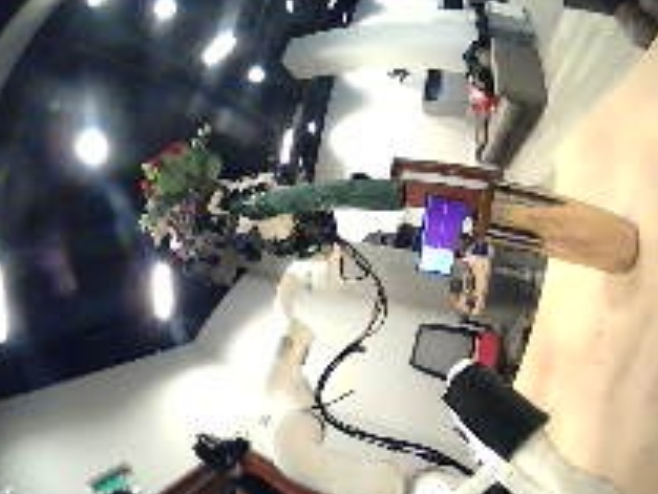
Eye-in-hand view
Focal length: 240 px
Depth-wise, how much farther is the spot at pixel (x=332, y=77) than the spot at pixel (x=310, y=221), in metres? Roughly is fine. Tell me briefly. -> Something like 4.3 m.
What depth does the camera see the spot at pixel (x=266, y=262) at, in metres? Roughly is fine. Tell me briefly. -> 3.3 m.
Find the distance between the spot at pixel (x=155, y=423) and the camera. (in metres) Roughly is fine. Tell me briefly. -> I'd say 1.4 m.
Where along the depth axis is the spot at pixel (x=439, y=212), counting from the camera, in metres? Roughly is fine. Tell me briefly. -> It's about 1.9 m away.
